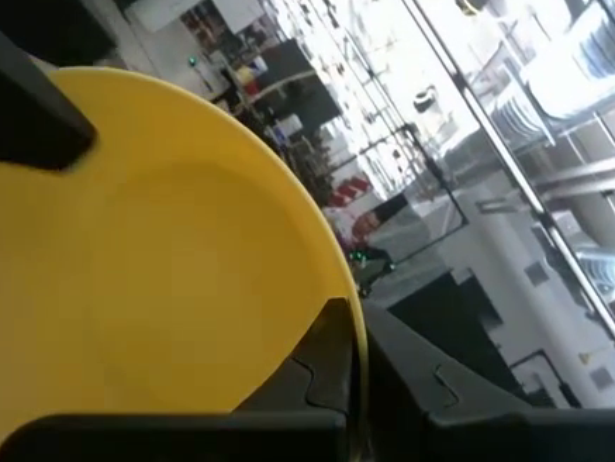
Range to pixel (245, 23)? Around 431.5 cm.
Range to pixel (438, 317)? Around 473.5 cm.
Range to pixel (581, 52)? Around 273.7 cm.
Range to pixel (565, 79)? Around 297.9 cm.
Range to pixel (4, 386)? Around 13.1 cm.
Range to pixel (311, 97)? Around 337.9 cm.
